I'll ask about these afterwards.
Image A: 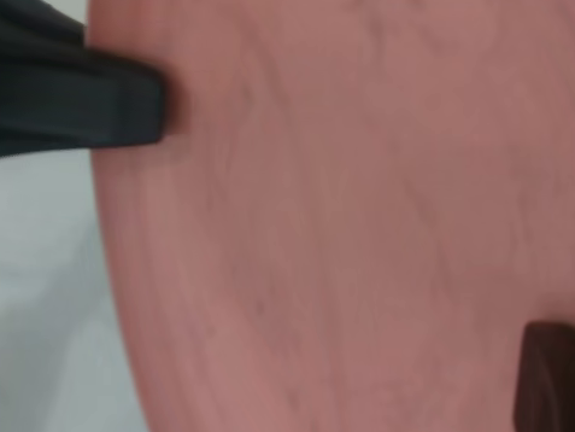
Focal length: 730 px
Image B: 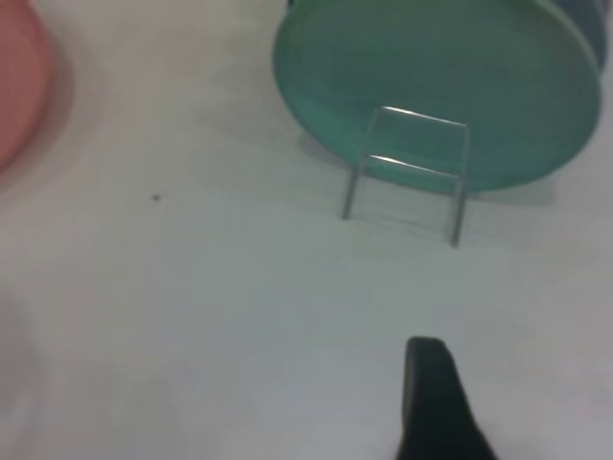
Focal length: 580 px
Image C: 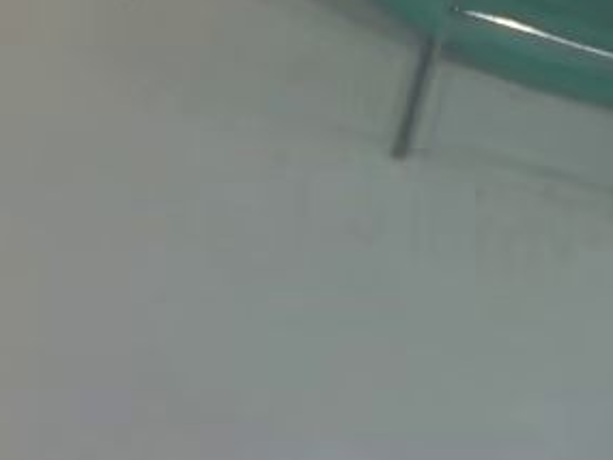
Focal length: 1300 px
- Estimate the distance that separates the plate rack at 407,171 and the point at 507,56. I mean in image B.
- 5.2 inches
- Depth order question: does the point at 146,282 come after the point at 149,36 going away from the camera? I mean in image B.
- no
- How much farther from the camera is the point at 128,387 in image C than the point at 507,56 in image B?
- 4.0 inches
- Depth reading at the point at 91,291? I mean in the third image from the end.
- 19.1 inches
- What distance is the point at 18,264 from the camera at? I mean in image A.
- 21.8 inches
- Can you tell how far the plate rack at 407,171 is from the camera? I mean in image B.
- 17.5 inches
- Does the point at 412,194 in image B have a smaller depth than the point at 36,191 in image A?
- yes
